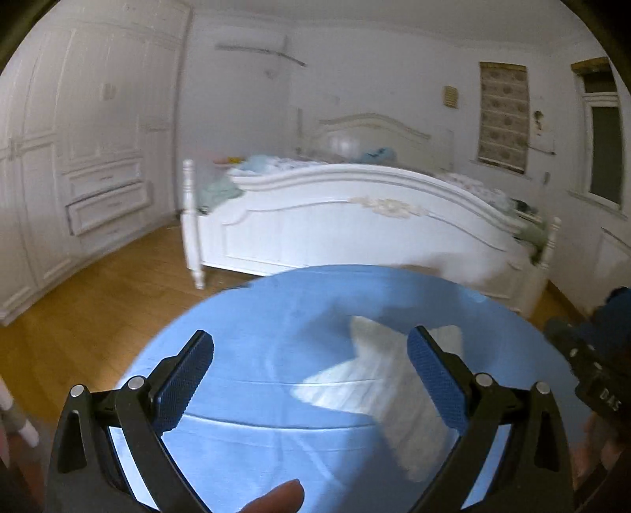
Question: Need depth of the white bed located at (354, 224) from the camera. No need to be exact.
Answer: It's roughly 99cm from the lens.

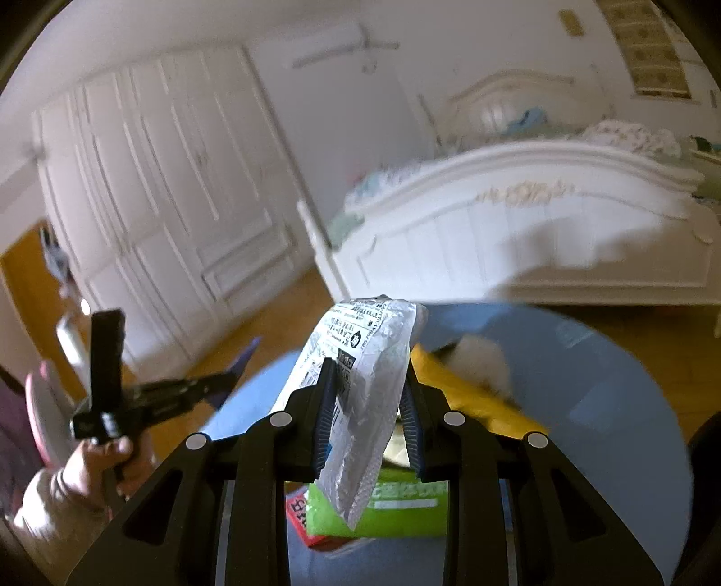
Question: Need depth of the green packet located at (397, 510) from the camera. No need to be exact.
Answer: It's roughly 16cm from the lens.

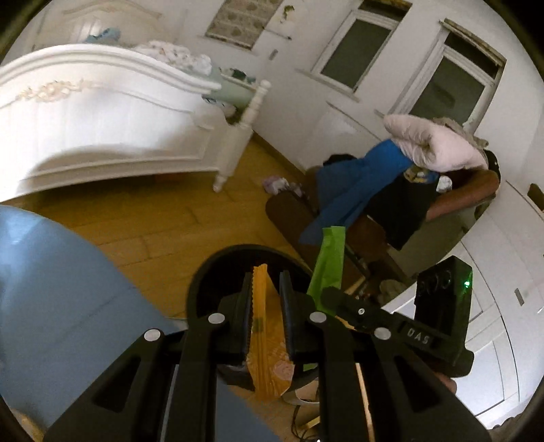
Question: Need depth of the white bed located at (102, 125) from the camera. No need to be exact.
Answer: It's roughly 53cm from the lens.

